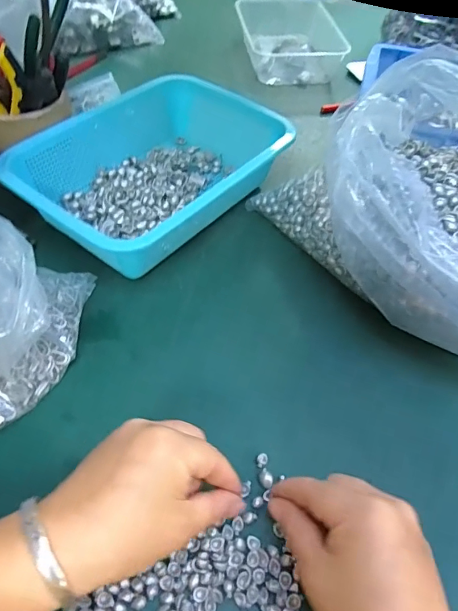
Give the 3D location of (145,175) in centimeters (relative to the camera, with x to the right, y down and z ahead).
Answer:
(-9.4, -14.8, 51.2)

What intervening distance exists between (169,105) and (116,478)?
0.455 metres

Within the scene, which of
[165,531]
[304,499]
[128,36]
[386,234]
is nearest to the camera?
[165,531]

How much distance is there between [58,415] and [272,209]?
0.286 m

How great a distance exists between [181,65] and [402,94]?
0.460 meters

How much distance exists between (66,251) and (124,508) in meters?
0.296

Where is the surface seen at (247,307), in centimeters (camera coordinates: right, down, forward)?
(1.7, 0.2, 41.8)

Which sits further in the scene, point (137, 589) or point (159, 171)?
point (159, 171)

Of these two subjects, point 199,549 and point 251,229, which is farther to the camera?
point 251,229

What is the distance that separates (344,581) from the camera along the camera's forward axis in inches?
8.79

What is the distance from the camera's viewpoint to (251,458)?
0.327 metres

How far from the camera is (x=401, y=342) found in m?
0.391

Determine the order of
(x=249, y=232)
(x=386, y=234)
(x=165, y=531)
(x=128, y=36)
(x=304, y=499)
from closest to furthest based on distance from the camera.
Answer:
(x=165, y=531)
(x=304, y=499)
(x=386, y=234)
(x=249, y=232)
(x=128, y=36)

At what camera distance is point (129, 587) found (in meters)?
0.274

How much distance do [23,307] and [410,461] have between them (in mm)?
300

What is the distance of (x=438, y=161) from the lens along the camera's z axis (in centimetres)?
40.5

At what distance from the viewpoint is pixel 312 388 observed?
364 millimetres

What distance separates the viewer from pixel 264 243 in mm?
471

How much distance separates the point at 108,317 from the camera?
399 mm

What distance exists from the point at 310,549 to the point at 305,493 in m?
0.029

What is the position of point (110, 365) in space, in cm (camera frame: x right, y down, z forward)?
(-9.7, 4.9, 37.1)

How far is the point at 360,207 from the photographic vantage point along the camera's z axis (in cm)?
35.8

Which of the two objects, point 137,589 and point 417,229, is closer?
point 137,589
